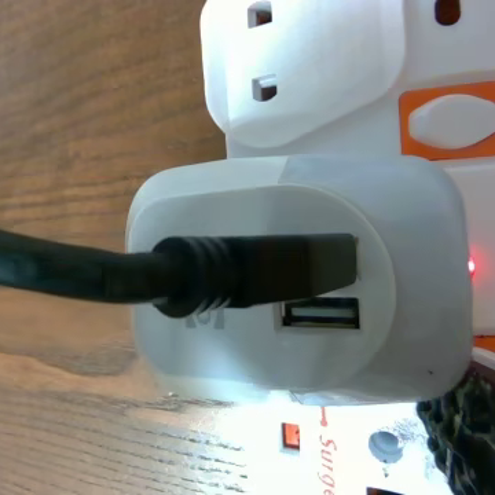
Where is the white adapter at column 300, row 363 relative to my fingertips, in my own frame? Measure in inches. About 0.8 inches to the right, 0.8 inches up and 0.4 inches back.
